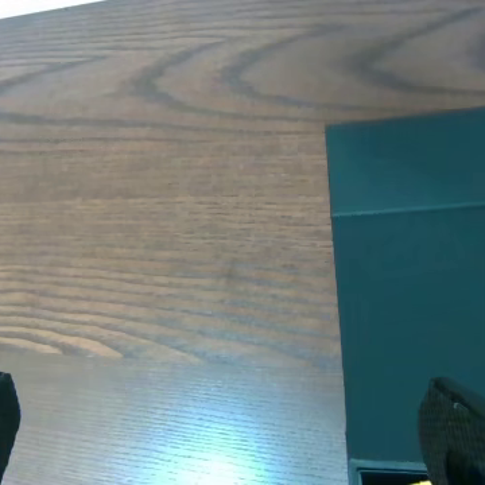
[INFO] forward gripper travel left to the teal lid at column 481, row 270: 18.6cm
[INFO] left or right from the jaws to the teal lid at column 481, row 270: right
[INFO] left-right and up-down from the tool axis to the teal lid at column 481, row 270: right by 18.1cm / down by 7.4cm
